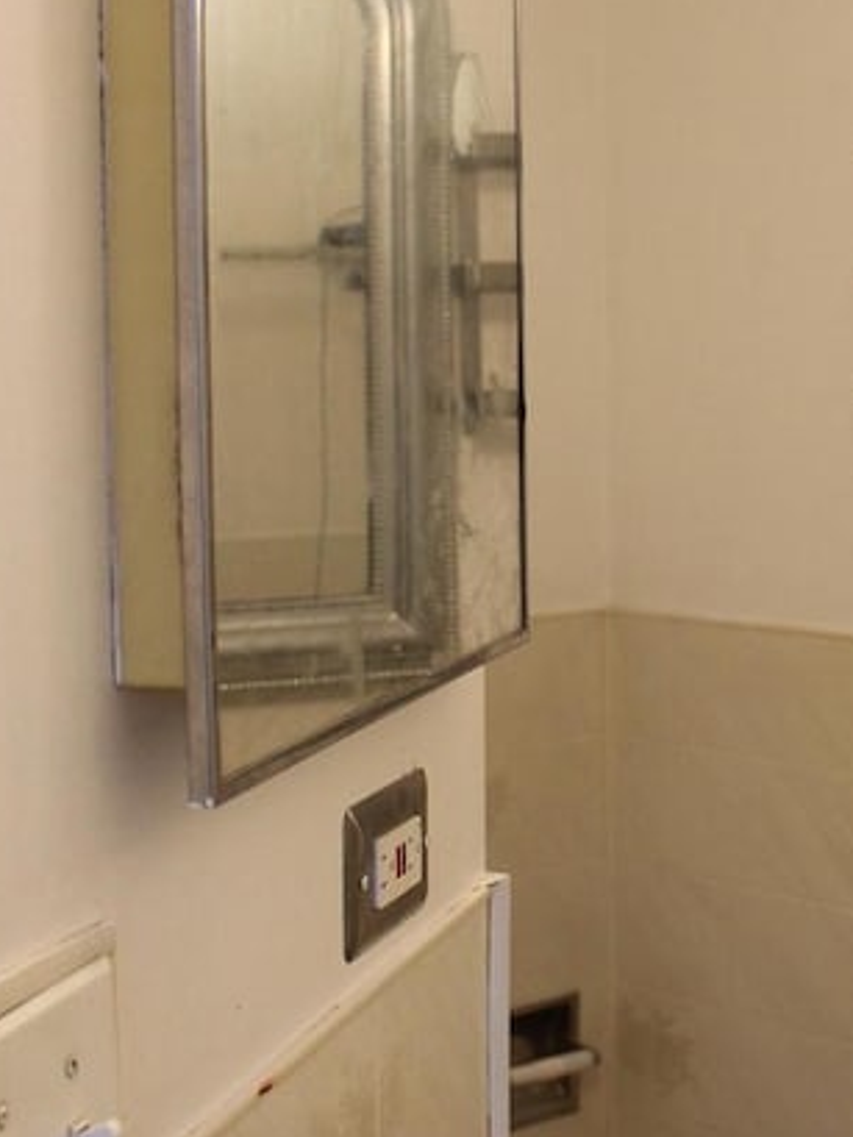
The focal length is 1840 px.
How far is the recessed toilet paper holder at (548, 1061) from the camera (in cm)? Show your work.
Endpoints: (553, 996), (553, 1121)
True size ≈ 16.6 cm
Size in pixels = 1121 - 996 = 125 px
Depth = focal length * true size / size in pixels = 1840 * 16.6 / 125 = 244.4 cm
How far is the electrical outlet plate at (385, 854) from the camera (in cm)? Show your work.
Endpoints: (420, 770), (346, 962)
True size ≈ 11.8 cm
Size in pixels = sqrt((420 - 346)^2 + (962 - 770)^2) = 206 px
Depth = focal length * true size / size in pixels = 1840 * 11.8 / 206 = 105.4 cm
